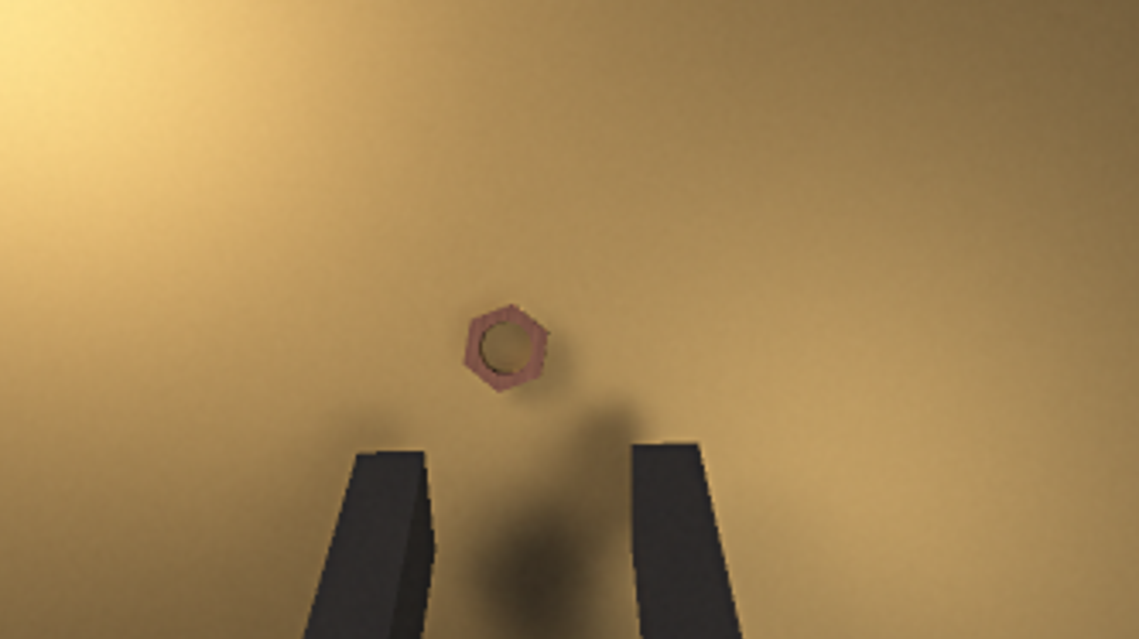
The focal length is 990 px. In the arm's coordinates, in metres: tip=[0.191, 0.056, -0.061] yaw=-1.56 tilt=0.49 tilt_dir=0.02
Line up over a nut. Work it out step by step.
Nut: pixel (480, 360)
Spot straight below the gripper: (535, 473)
Error right in the image: about -0.009 m
Error up in the image: about 0.020 m
Image right, in the arm's axes = (cos(yaw), sin(yaw)) = (cos(-1.56), sin(-1.56)) = (0.011, -1.000)
Image up, in the arm's axes = (-sin(yaw), cos(yaw)) = (1.000, 0.011)
Move = error right * image right + error up * image up = -0.009 * (0.011, -1.000) + 0.020 * (1.000, 0.011) = (0.020, 0.009) m
Target = tip + move = (0.191, 0.056) + (0.020, 0.009) = (0.211, 0.065) m
Distance to move = sqrt(0.020^2 + 0.009^2) = 0.022 m
Already lined up (within 0.02 m)? 0.022 >= 0.02, so no
